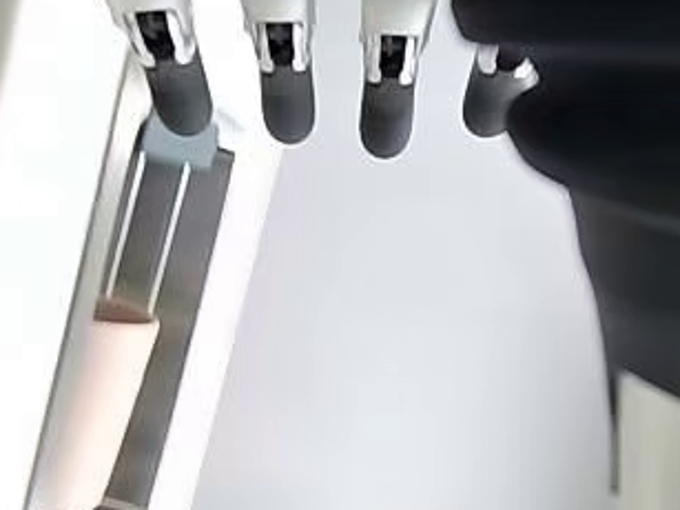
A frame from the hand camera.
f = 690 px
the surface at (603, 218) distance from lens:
6.7 centimetres.
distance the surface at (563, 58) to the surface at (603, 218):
1.6 centimetres.
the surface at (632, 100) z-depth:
6.0 centimetres.
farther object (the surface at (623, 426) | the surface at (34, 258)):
The surface at (34, 258).
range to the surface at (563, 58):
6.3 centimetres.
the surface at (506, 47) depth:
6.8 centimetres.
